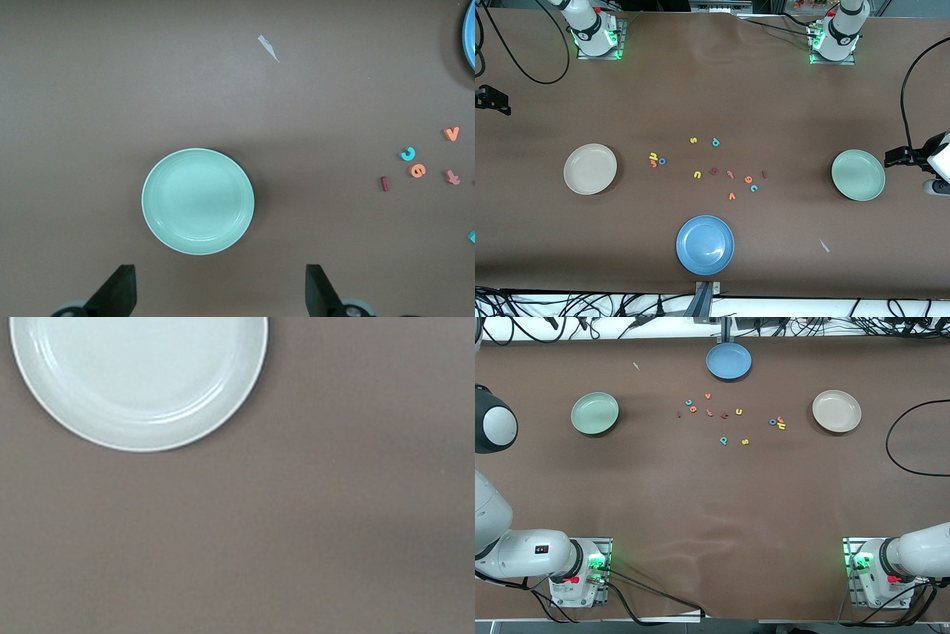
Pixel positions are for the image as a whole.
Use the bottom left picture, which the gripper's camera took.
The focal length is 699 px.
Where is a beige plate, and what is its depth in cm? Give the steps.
Location: (137, 321)
Edges: (10, 324), (267, 324)
Span in the image = 267 - 10 = 257 px
True span ~ 20.0 cm
Distance = focal length * true span / span in the image = 699 * 20.0 / 257 = 54.4 cm
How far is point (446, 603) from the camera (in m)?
0.612
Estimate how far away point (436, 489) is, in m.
0.591
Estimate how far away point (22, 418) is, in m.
0.579
